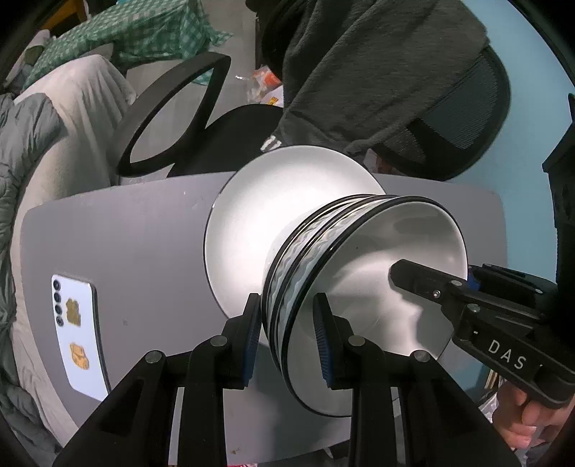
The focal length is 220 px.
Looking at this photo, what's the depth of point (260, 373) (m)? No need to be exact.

Around 0.19 metres.

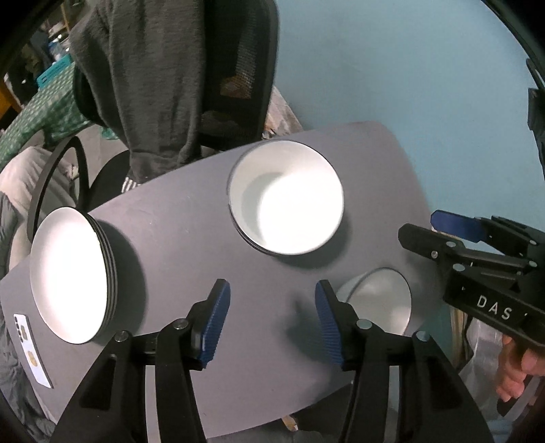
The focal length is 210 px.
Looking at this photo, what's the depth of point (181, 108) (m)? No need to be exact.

Around 0.30 metres.

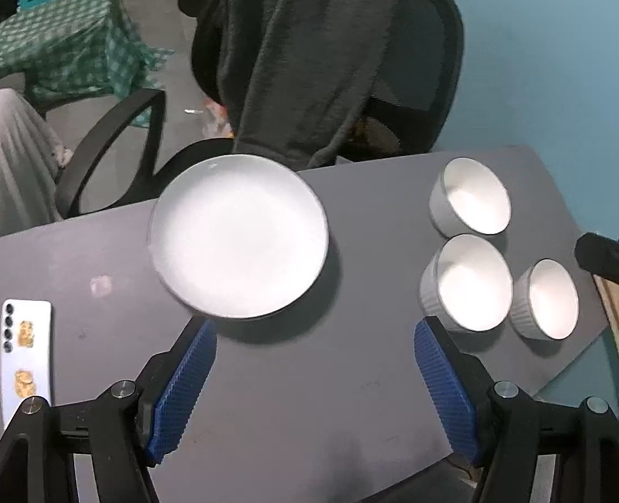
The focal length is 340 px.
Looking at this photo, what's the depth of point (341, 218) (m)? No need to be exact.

Around 0.39 metres.

